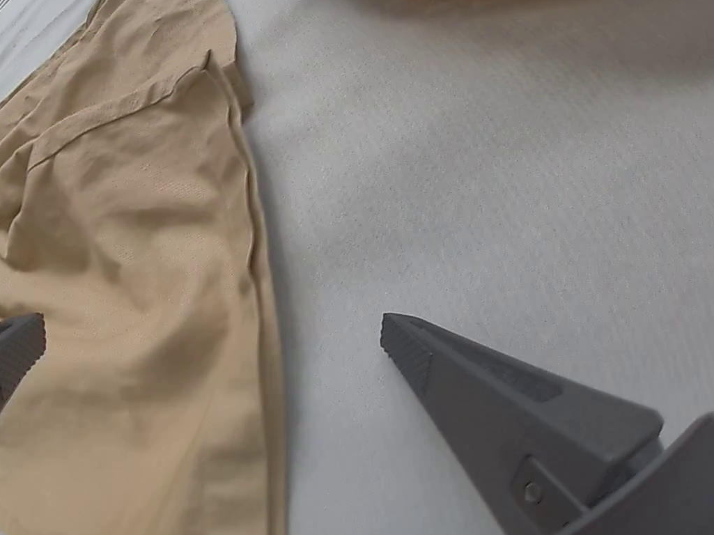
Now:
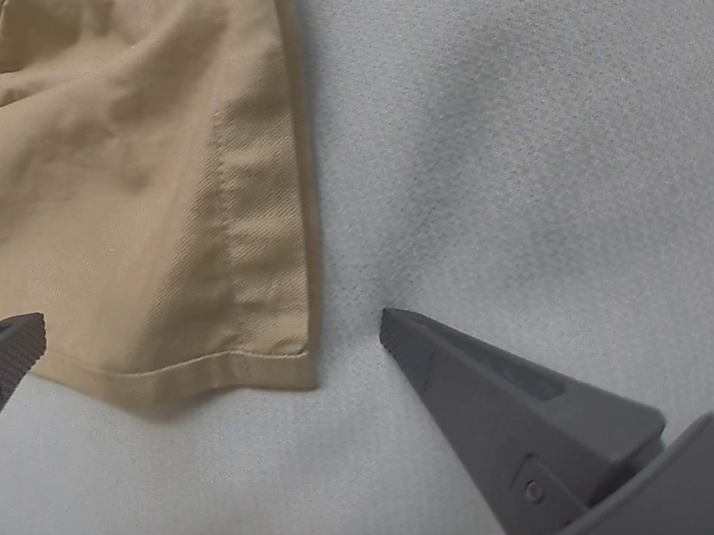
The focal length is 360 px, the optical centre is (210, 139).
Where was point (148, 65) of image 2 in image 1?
[152, 357]
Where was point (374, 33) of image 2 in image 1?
[354, 389]
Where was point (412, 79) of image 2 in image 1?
[379, 440]
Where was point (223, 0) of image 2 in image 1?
[224, 302]
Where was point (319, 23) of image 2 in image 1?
[307, 363]
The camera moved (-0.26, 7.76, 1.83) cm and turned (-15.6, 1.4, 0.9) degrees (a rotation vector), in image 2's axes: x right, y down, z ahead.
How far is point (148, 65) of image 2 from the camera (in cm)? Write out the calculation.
Match in image 1: (152, 357)
Lens distortion: too large to triangulate
Depth ≈ 13.2 cm
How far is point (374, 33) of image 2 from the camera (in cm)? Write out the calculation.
Match in image 1: (354, 389)
Lens distortion: too large to triangulate
Depth ≈ 9.2 cm
